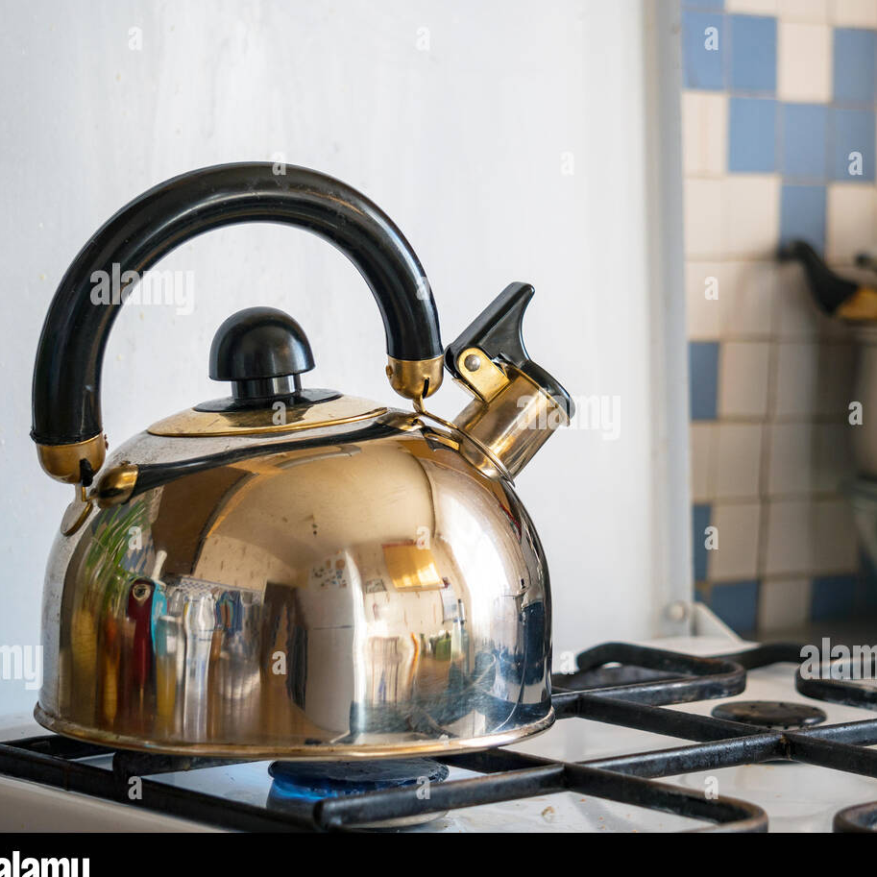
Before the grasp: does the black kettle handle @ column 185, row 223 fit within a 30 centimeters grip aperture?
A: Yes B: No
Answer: A: Yes
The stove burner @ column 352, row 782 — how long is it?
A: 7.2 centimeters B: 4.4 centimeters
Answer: A: 7.2 centimeters
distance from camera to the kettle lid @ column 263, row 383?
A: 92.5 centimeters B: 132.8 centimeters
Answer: A: 92.5 centimeters
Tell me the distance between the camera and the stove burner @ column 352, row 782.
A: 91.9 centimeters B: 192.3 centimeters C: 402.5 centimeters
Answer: A: 91.9 centimeters
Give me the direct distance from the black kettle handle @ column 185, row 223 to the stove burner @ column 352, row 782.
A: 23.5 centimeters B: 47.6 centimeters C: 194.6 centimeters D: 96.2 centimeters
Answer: A: 23.5 centimeters
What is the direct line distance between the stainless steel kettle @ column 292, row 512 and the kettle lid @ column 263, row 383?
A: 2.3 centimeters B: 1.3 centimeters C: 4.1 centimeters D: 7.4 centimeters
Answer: D: 7.4 centimeters
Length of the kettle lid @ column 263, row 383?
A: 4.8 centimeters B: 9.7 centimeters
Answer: B: 9.7 centimeters
